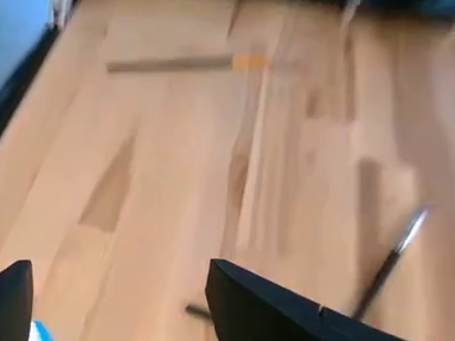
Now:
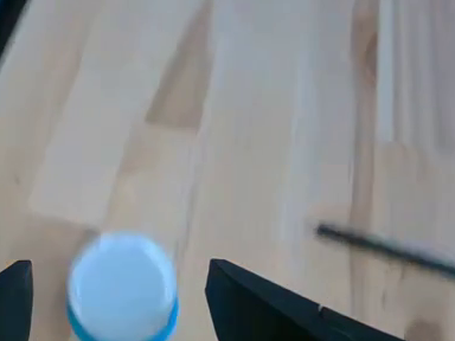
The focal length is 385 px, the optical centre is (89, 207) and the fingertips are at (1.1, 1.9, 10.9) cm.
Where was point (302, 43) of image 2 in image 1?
[196, 169]
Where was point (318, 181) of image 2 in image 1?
[192, 273]
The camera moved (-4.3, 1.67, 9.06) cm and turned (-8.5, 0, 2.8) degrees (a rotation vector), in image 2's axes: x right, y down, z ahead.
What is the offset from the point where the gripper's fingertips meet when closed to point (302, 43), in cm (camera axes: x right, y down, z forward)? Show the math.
Match in image 1: (196, 169)
Lens distortion: small
Corrected for the turn = (196, 169) rotated by (8.5, 0, -2.8) degrees = (195, 105)
Parallax in x = 195 - 302 = -107 px
Pixels from centre = 195 - 89 = 106 px
Depth = (focal length * move right - pixels from centre * move ahead) / parallax = (385 * (-4.3) - 106 * 9.06) / (-107) = (-1655.5 - 960.36) / (-107) = -2615.86 / (-107) = 24.4 cm
Right of the camera: about 13.6 cm
Down from the camera: about -10.6 cm
From the fingertips = (right, down, depth) - fingertips = (13.6, -10.6, 24.4) - (1.1, 1.9, 10.9) = (12.5, -12.5, 13.5) cm
Between the fingers? no
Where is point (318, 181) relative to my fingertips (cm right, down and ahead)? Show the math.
Match in image 1: (192, 273)
Lens distortion: small
Corrected for the turn = (192, 273) rotated by (8.5, 0, -2.8) degrees = (192, 210)
Parallax in x = 192 - 318 = -126 px
Pixels from centre = 192 - 89 = 103 px
Depth = (focal length * move right - pixels from centre * move ahead) / parallax = (385 * (-4.3) - 103 * 9.06) / (-126) = (-1655.5 - 933.18) / (-126) = -2588.68 / (-126) = 20.5 cm
Right of the camera = (x - centre x) * depth / focal length = (318 - 89) * 20.5 / 385 = 12.2 cm
Down from the camera = (y - centre y) * depth / focal length = (181 - 207) * 20.5 / 385 = -1.4 cm
From the fingertips = (right, down, depth) - fingertips = (12.2, -1.4, 20.5) - (1.1, 1.9, 10.9) = (11.1, -3.3, 9.6) cm
Between the fingers? no
